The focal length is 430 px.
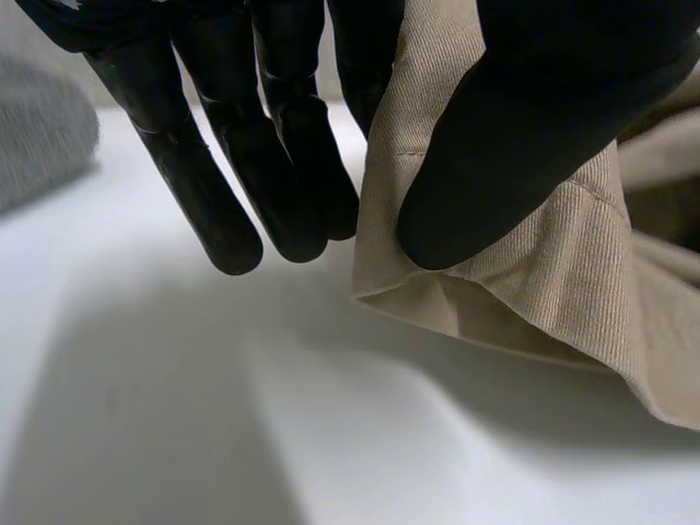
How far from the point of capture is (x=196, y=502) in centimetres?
9.3

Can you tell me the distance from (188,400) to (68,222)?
14.8 cm

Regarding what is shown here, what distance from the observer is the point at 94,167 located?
29.4 cm

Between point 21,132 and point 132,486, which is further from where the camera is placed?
point 21,132

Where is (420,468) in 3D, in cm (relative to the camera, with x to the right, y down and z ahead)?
(1.7, 4.9, 10.4)

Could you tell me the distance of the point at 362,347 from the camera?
141 mm

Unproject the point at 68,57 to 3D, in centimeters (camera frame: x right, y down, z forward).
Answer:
(-32.2, -23.8, 48.4)

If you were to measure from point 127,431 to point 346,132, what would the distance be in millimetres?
368

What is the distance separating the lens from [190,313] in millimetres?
151

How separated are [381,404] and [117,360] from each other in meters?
0.080

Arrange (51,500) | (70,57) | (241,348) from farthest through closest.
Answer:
(70,57), (241,348), (51,500)

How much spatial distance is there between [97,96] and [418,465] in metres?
0.577

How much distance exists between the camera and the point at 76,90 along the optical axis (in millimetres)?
252

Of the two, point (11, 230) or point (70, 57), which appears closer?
point (11, 230)

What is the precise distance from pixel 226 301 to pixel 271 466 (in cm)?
7.3

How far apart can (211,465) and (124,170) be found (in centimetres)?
25.4

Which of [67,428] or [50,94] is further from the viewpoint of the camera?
[50,94]

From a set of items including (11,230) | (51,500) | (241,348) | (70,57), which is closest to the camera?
(51,500)

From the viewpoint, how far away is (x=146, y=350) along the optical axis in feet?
0.437

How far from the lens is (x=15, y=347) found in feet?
0.431

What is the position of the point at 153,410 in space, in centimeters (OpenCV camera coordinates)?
(-5.2, 3.8, 11.3)

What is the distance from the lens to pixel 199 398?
0.118 metres

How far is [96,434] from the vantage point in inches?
4.16
